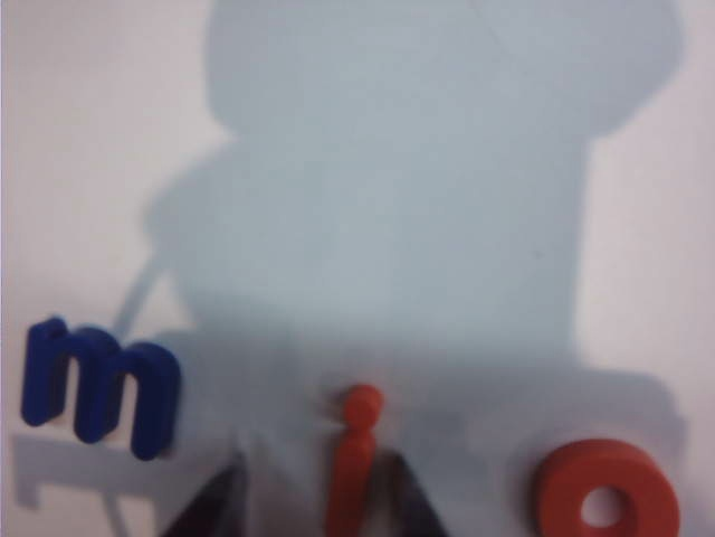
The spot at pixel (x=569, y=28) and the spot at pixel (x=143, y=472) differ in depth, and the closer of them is the spot at pixel (x=569, y=28).
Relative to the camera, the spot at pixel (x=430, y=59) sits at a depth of 3.4 inches.
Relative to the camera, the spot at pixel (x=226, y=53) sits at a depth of 3.6 inches.
